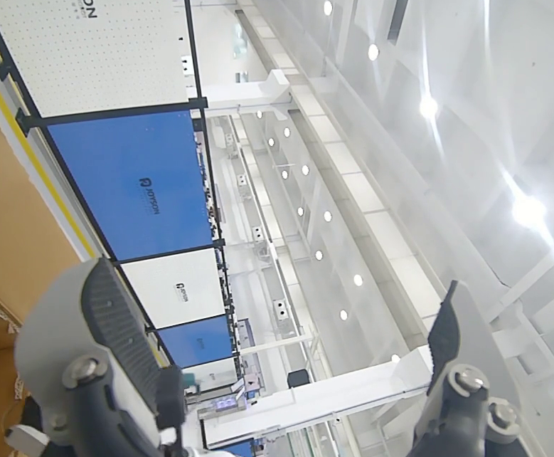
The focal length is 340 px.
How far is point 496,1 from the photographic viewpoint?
4.545m

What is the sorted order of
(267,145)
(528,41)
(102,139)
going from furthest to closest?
(267,145), (528,41), (102,139)

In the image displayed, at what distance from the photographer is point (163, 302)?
3.903 metres

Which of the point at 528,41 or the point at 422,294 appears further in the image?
the point at 422,294

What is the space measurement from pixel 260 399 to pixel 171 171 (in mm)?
5484

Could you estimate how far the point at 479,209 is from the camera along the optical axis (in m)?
5.432

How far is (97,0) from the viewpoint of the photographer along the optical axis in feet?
6.235

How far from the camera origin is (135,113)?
2.358 m

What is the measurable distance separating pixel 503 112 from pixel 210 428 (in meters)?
7.296

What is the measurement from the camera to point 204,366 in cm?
517.0

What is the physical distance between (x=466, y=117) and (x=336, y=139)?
3329 millimetres

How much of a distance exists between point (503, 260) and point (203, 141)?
4949 millimetres

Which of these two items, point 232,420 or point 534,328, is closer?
point 534,328

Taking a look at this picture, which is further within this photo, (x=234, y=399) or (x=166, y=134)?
(x=234, y=399)

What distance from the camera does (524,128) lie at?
4533 mm

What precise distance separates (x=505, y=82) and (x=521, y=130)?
699 mm

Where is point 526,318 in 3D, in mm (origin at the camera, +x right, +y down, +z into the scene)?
(3831, 1369, 4913)

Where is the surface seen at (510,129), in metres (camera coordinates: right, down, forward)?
(3.237, -1.385, 4.729)

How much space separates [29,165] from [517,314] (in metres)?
6.277

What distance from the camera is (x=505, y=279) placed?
17.106ft

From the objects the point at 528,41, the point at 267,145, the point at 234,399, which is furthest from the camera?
the point at 267,145

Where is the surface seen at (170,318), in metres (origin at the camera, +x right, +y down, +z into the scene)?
(-1.328, 1.121, 4.149)

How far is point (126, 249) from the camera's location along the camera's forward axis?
125.79 inches
